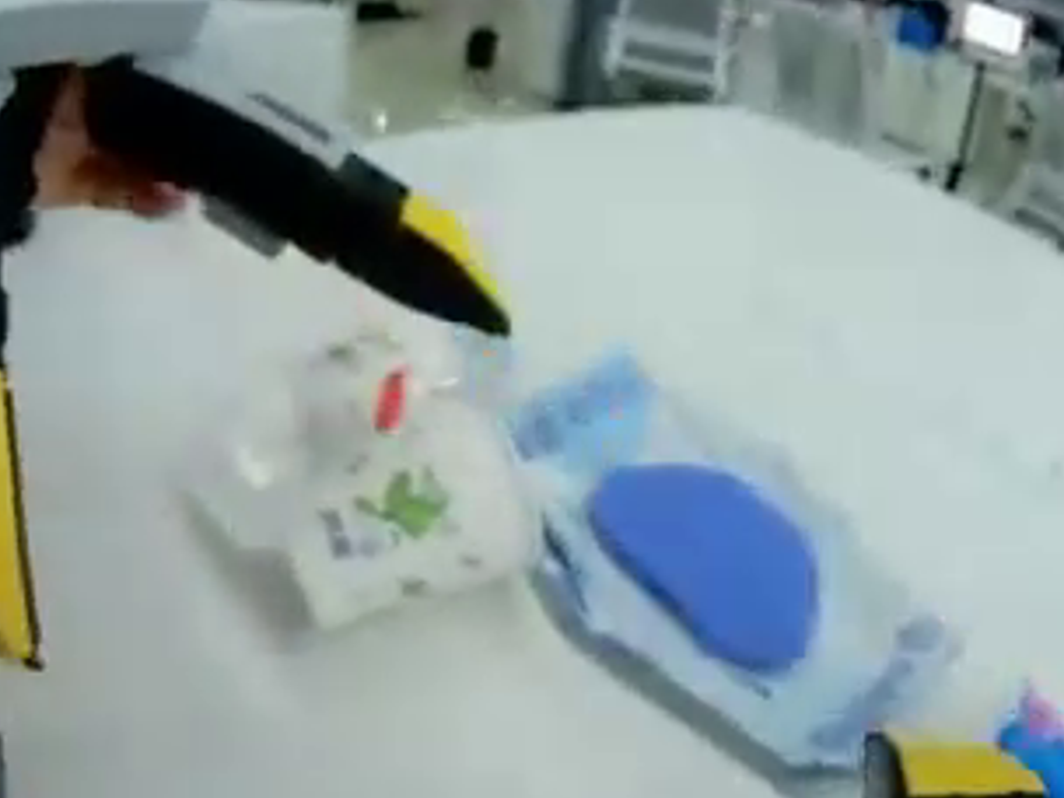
Query: What width must the gripper clear to close on the paper cup at (x=425, y=519)? In centimetres, please.
Result: It measures about 5.4 cm.
Query: How far away does the paper cup at (x=425, y=519) sit from the point where this was shot? In centimetres, please.
Result: Estimated at 24.2 cm.
Query: I'd like the real length of the paper cup at (x=425, y=519), please. In centimetres, please.
Result: 8.1 cm, roughly.
